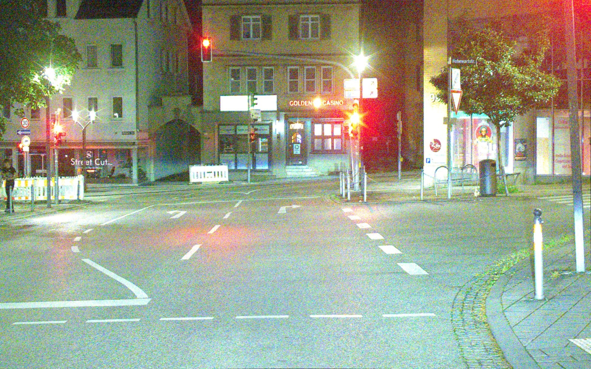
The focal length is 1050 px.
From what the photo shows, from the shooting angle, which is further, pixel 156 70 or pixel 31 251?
pixel 156 70

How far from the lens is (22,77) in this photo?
33.7 metres

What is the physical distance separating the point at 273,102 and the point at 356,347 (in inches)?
2161

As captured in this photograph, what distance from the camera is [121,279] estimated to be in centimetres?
1388

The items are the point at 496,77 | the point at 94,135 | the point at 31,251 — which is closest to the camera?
the point at 31,251

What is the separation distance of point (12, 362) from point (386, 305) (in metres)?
4.25

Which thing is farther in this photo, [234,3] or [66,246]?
[234,3]

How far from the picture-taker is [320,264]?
50.1 feet

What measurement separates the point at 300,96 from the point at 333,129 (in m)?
3.09

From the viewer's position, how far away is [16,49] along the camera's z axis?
116ft

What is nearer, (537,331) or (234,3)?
(537,331)

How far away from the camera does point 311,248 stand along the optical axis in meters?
18.1

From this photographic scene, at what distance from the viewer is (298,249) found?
58.7 ft

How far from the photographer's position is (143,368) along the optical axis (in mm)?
7760

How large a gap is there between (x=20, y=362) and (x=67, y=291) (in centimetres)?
463

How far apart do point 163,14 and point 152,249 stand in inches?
1894

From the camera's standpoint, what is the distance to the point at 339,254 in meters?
16.9

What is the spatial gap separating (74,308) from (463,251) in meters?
7.30

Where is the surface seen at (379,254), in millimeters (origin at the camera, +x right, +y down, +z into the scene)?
(1368, 1158, 16759)

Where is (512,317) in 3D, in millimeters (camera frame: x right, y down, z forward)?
(2035, 1266, 9825)

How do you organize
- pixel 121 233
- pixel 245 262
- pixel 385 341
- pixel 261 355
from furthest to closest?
pixel 121 233 → pixel 245 262 → pixel 385 341 → pixel 261 355

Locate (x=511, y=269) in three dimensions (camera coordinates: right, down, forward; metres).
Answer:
(2.86, 1.16, 13.85)

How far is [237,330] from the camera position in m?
9.40
